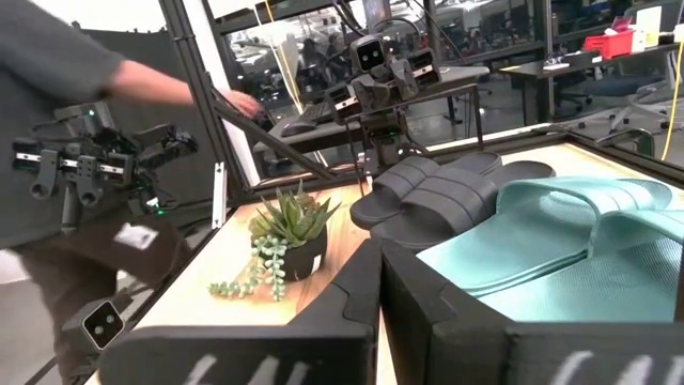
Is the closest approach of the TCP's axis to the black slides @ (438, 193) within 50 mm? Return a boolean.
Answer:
false
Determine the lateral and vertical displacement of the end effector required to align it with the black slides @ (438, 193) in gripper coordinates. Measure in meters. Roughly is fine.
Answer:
Move the gripper 0.09 m right and 0.07 m down.
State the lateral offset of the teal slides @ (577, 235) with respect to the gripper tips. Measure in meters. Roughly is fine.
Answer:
0.18 m right, approximately.
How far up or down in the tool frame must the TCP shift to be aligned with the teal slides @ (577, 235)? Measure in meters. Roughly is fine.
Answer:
In the end effector's frame, the vertical correction needed to align with the teal slides @ (577, 235) is 0.08 m down.
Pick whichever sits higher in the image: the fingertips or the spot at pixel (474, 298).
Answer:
In the image, the fingertips appear higher than the spot at pixel (474, 298).
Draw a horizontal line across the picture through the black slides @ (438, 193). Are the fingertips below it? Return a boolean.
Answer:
True.
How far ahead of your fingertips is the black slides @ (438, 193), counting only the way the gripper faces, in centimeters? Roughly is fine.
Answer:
25 cm from the fingertips.
